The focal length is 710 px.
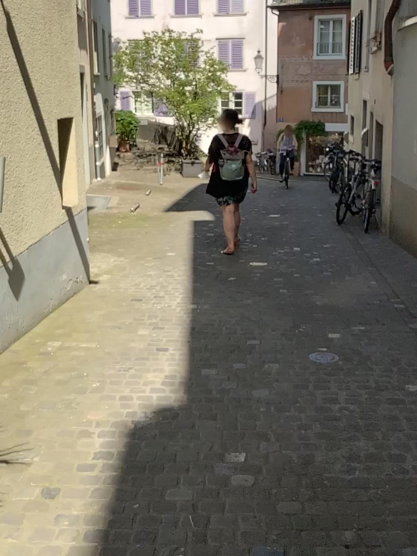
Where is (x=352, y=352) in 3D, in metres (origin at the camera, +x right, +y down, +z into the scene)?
(0.92, 0.48, 4.55)

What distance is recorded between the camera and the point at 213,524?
2.68m

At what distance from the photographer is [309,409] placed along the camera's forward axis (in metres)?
3.71

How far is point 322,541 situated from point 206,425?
1.05 metres

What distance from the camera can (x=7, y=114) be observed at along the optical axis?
4.52m

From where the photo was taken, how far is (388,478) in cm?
300

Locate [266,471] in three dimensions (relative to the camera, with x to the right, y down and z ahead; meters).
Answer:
(0.25, 0.82, 3.06)

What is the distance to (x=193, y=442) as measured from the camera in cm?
334

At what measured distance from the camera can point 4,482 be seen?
3000 millimetres

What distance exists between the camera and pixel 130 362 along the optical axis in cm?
440

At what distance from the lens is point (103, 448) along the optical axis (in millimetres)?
3262

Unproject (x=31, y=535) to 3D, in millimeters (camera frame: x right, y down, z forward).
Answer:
(-628, 909, 2634)

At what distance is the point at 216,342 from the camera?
4794 millimetres
